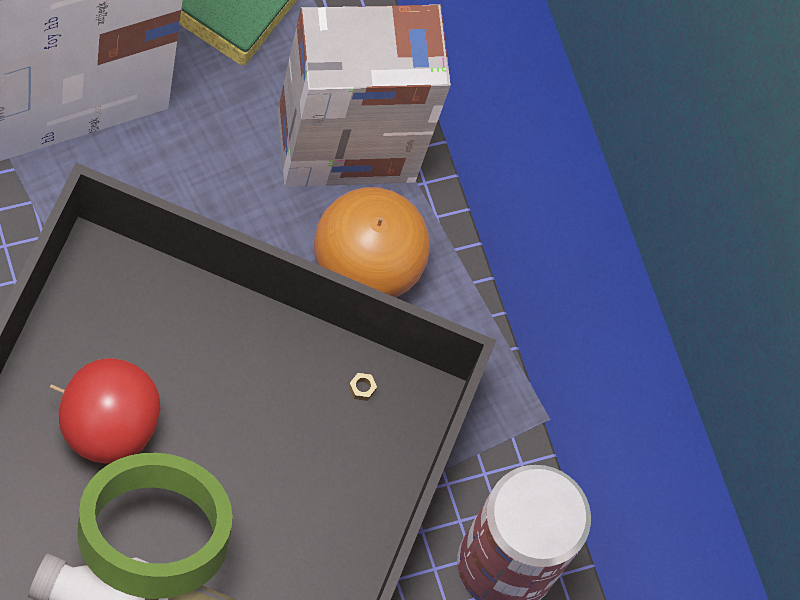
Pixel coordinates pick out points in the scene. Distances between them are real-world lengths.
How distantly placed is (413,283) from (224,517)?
0.740 feet

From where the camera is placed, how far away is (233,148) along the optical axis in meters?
1.760

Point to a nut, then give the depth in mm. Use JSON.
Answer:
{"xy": [358, 393], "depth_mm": 1695}

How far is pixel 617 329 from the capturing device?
2429mm

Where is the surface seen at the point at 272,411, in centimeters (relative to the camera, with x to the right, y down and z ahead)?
(-8.5, 7.5, 169.1)

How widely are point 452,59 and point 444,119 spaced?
67 mm

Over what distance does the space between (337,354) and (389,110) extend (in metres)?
0.176

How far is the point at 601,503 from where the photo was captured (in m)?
2.363

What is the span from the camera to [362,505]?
1.676 meters

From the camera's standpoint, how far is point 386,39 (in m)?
1.630

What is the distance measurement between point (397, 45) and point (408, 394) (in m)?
0.242

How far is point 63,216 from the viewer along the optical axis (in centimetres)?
165.8

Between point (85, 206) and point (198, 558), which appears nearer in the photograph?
point (198, 558)

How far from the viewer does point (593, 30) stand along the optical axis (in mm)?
2436

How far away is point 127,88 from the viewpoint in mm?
1704

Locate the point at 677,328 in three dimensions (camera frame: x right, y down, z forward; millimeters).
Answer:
(265, 27, 2411)

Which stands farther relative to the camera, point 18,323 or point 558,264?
point 558,264

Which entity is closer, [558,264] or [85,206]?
[85,206]
